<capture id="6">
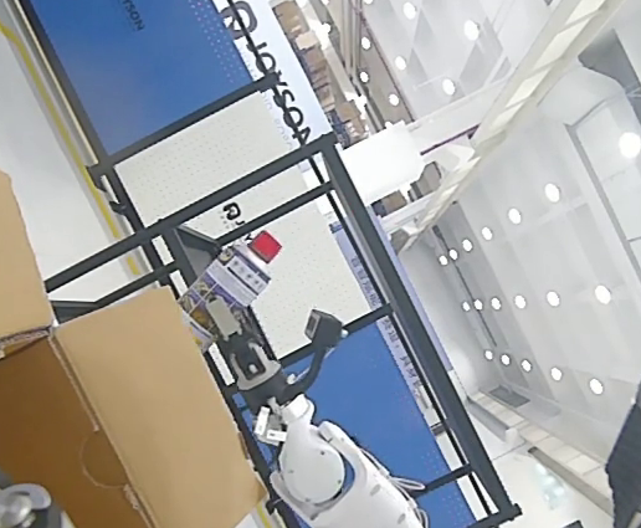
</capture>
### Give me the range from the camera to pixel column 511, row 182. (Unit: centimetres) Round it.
~738 cm

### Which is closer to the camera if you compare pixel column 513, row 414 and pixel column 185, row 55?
pixel column 185, row 55

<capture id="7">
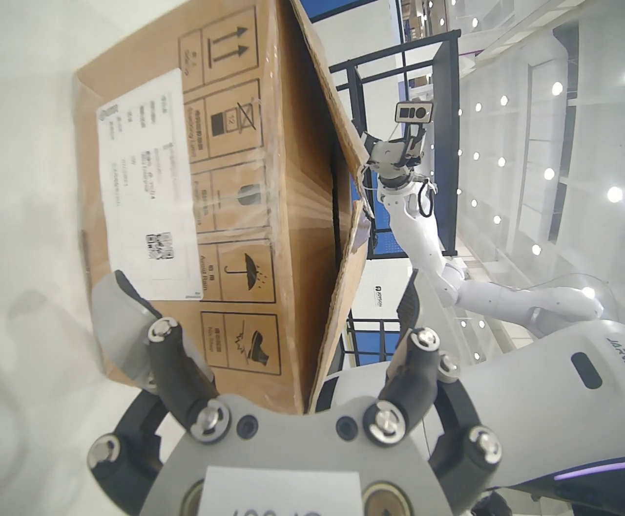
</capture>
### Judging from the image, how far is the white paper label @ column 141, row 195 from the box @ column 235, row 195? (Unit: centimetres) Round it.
~7 cm

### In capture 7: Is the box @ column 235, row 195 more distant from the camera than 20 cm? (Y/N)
N

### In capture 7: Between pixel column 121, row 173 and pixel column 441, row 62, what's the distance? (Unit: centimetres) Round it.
~112 cm

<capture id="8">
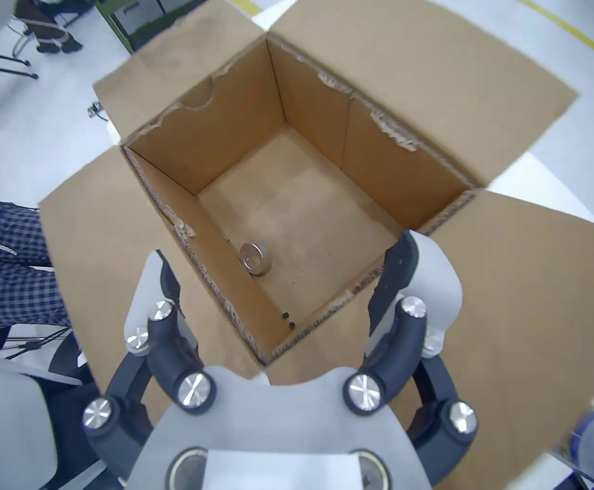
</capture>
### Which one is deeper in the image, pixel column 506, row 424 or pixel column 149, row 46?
pixel column 149, row 46

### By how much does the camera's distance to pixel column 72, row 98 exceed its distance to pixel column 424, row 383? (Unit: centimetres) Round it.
~130 cm

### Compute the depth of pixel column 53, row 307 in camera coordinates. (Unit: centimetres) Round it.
~54 cm

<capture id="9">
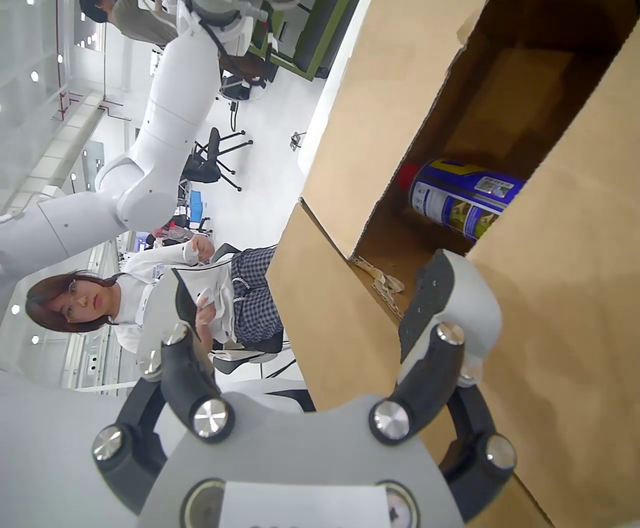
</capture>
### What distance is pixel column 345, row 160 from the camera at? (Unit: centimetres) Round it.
~20 cm

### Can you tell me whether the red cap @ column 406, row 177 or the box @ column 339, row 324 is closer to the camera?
the box

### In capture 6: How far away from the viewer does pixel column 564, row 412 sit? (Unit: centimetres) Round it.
~720 cm

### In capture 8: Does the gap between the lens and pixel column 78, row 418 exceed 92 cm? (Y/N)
N

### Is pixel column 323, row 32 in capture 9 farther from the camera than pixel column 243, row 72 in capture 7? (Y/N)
Y

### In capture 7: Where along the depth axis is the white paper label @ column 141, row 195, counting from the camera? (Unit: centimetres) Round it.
~15 cm

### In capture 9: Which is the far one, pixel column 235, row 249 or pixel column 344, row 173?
pixel column 235, row 249

